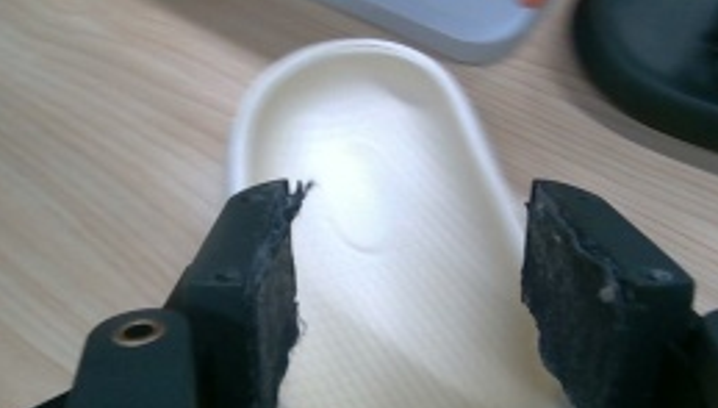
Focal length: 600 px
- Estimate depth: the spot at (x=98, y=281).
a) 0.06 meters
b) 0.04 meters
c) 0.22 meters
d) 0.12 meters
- c)
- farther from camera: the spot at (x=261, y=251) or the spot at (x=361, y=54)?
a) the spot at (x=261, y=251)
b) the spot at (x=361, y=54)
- b)
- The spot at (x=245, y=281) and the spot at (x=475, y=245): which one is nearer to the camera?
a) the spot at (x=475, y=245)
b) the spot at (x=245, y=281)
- b)
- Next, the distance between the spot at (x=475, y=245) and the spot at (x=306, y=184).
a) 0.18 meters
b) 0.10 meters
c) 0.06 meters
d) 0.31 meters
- c)
